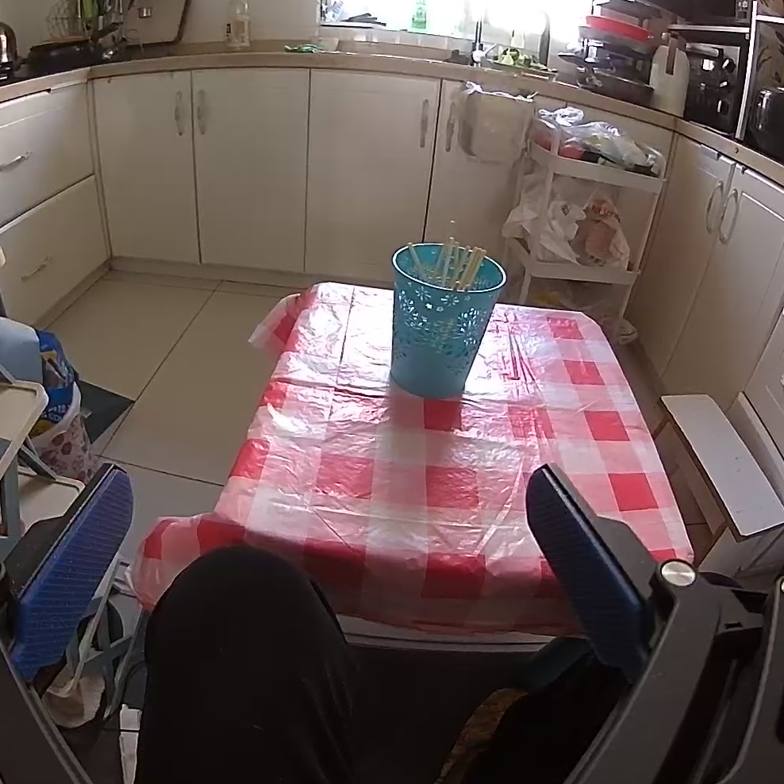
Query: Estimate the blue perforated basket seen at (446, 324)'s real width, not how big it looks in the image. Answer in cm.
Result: Probably around 11.9 centimetres.
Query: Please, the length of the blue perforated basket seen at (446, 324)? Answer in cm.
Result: About 20.4 centimetres.
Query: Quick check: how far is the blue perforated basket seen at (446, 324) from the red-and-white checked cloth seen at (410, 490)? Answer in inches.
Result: Looks like 7.6 inches.
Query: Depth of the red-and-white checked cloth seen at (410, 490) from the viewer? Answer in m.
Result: 0.495 metres, roughly.
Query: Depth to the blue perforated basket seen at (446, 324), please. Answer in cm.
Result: Around 55.5 centimetres.
